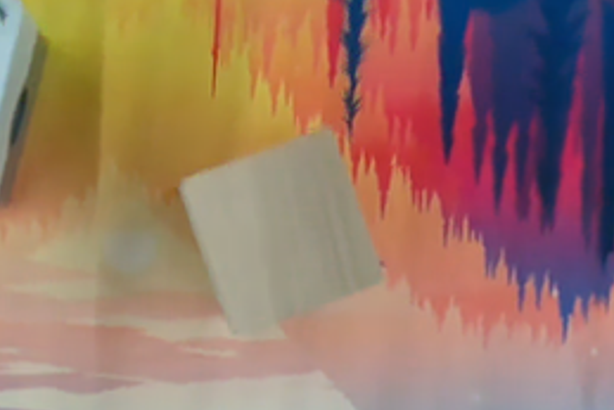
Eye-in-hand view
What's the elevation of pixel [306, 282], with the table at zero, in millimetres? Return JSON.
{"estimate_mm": 55}

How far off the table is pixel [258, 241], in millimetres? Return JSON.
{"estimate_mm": 54}

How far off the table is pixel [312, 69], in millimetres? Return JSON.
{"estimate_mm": 0}

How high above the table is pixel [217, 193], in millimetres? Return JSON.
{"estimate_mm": 53}

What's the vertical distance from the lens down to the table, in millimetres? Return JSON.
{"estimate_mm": 440}

